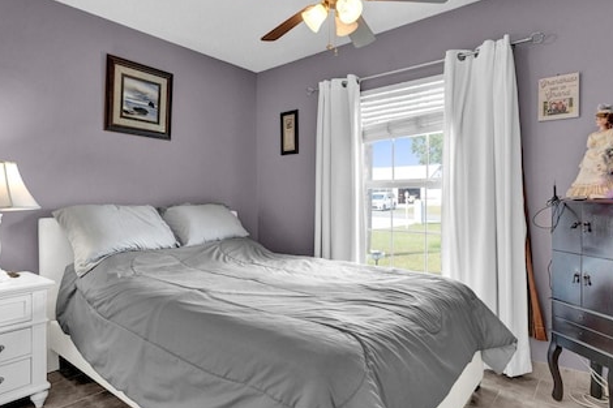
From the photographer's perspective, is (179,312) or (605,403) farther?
(605,403)

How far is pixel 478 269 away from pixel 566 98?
47.0 inches

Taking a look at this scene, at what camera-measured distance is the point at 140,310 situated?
5.60 feet

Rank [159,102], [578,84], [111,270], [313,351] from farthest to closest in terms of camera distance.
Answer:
1. [159,102]
2. [578,84]
3. [111,270]
4. [313,351]

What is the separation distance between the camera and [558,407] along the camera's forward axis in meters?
2.21

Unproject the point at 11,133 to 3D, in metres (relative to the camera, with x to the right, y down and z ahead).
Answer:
(-1.90, -0.45, 2.36)

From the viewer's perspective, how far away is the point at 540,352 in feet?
8.82

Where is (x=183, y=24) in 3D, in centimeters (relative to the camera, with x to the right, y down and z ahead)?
(-97, -141, 299)

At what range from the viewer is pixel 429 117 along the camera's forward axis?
3161mm

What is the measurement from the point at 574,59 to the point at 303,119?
2109mm

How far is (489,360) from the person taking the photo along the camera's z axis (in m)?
2.18

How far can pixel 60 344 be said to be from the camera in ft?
7.44

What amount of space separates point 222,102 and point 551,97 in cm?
268

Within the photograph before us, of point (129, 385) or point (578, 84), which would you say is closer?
point (129, 385)

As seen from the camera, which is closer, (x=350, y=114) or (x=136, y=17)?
(x=136, y=17)

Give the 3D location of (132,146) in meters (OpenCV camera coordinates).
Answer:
(-1.42, -0.47, 3.06)

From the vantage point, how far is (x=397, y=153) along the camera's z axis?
3.40m

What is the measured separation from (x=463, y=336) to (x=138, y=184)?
8.34ft

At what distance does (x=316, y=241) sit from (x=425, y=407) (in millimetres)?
2189

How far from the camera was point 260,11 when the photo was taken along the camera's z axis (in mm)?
2840

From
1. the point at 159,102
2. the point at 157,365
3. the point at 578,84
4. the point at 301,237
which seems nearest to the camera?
the point at 157,365

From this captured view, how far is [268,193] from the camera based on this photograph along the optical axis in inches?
162

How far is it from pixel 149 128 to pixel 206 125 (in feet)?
2.03
